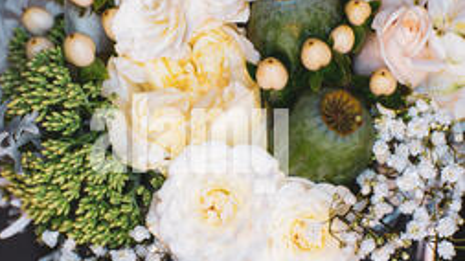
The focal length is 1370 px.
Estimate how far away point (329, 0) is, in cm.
62.0
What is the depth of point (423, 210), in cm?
62.4
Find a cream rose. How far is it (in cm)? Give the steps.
Position in the image: (182, 124)
Opposite edges: (109, 136), (261, 111)
Size in pixels = √((261 − 109)² + (136 − 111)²) = 154 px
True size ≈ 6.9 cm
Depth = focal length × true size ÷ size in pixels = 1370 × 6.9 ÷ 154 = 61.4 cm
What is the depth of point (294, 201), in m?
0.60
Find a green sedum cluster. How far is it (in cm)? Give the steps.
Position in the image: (70, 153)
Opposite edges: (19, 30), (109, 247)
Size in pixels = √((109 − 19)² + (247 − 30)²) = 235 px
True size ≈ 10.9 cm
Depth = focal length × true size ÷ size in pixels = 1370 × 10.9 ÷ 235 = 63.5 cm
